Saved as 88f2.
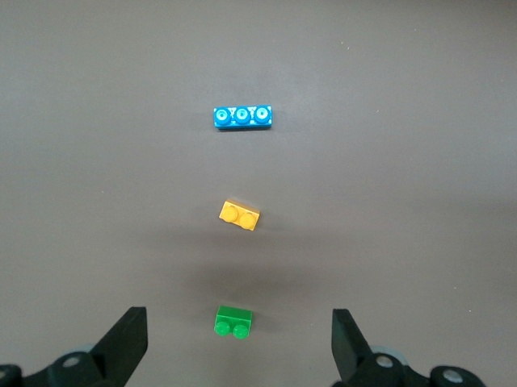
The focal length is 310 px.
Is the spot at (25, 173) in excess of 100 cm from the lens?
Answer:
No
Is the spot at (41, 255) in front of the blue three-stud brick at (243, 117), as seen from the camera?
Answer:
No
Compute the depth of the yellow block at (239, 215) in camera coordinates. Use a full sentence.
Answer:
From the viewpoint of this photo, the yellow block at (239, 215) is 52.4 cm away.
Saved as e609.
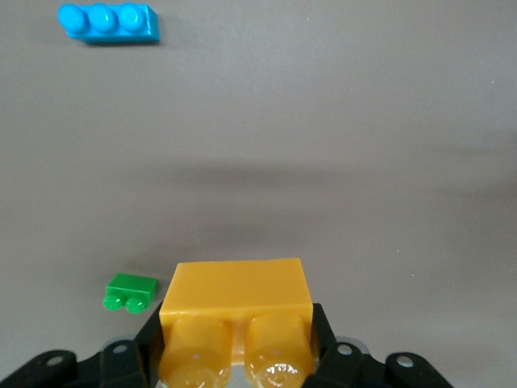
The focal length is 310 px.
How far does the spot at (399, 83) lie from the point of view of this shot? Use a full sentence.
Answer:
The camera sees the spot at (399, 83) at a depth of 42.2 cm.
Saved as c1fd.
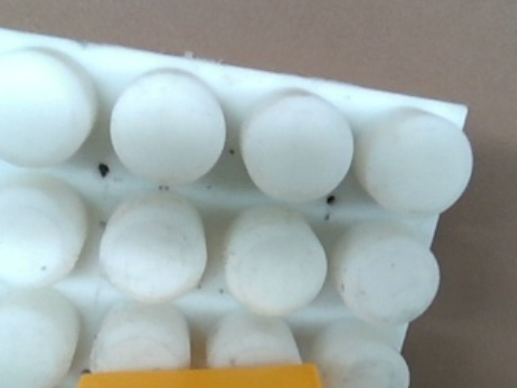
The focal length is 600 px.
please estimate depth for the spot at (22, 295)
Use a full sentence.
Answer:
The range from the camera to the spot at (22, 295) is 15.6 cm.
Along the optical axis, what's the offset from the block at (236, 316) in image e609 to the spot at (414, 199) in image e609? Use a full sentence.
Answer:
The distance from the camera to the spot at (414, 199) in image e609 minus the distance to the block at (236, 316) in image e609 comes out to 34.5 cm.
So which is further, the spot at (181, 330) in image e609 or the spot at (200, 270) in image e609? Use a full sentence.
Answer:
Of the pair the spot at (181, 330) in image e609 and the spot at (200, 270) in image e609, the one farther out is the spot at (200, 270) in image e609.
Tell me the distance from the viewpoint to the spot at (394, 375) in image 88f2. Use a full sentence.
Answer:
The camera depth at the spot at (394, 375) in image 88f2 is 9.8 cm.
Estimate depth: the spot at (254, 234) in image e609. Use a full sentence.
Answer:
From the lens, the spot at (254, 234) in image e609 is about 47.8 cm away.
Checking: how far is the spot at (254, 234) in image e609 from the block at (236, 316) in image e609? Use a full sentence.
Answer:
A straight line from the spot at (254, 234) in image e609 to the block at (236, 316) in image e609 would be 35.1 cm long.
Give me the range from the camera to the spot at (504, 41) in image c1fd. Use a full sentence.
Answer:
Relative to the camera, the spot at (504, 41) in image c1fd sits at a depth of 17.2 cm.
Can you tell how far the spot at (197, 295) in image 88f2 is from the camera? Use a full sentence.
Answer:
The camera sees the spot at (197, 295) in image 88f2 at a depth of 58.6 cm.
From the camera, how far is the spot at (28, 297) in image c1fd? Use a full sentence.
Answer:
The distance from the camera to the spot at (28, 297) in image c1fd is 15.6 cm.
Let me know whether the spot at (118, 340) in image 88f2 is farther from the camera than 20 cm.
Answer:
No
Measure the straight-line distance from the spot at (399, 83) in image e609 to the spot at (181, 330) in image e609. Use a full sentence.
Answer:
Measured point to point, the spot at (399, 83) in image e609 and the spot at (181, 330) in image e609 are 42.5 cm apart.
